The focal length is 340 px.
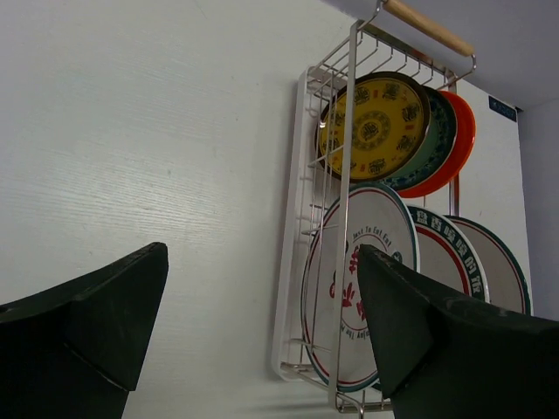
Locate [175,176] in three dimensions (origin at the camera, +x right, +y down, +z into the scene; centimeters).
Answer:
(-11.6, -4.3, 40.7)

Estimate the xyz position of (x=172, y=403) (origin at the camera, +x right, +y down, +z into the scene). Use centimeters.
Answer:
(-10.9, 20.7, 36.8)

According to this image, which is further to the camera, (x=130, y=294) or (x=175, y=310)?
(x=175, y=310)

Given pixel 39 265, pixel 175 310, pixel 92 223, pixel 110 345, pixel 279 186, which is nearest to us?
pixel 110 345

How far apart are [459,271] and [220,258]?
0.259m

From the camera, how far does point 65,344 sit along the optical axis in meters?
0.078

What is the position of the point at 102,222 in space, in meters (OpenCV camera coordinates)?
(-0.178, 0.010, 0.357)

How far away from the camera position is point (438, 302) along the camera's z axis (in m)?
0.082

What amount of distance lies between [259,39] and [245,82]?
3.03 inches

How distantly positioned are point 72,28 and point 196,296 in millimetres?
333

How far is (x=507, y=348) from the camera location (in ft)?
0.172

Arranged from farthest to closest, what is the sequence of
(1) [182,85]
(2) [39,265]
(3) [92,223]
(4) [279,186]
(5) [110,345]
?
(4) [279,186] > (1) [182,85] > (3) [92,223] > (2) [39,265] > (5) [110,345]

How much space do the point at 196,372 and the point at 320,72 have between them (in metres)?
0.434

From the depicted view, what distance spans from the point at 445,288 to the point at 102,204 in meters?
0.352

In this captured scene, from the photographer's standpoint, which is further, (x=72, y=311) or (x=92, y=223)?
(x=92, y=223)

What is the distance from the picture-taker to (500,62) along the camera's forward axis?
27.37 inches

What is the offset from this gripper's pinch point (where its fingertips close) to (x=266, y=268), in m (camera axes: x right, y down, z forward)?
(-0.003, 0.055, 0.295)

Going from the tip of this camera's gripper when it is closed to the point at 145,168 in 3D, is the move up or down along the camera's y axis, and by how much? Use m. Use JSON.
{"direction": "up", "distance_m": 0.067}

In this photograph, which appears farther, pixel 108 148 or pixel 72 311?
pixel 108 148

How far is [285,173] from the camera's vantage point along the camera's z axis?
18.85 inches

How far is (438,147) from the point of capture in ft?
1.341

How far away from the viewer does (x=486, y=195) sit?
27.48 inches

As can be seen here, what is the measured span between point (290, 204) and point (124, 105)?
0.773 feet

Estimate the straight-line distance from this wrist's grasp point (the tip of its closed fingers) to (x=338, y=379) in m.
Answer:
0.215

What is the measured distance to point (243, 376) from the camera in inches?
16.09

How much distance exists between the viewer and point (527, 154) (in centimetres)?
82.3

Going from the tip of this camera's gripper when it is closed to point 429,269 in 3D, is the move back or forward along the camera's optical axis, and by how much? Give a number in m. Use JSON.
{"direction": "forward", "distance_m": 0.204}
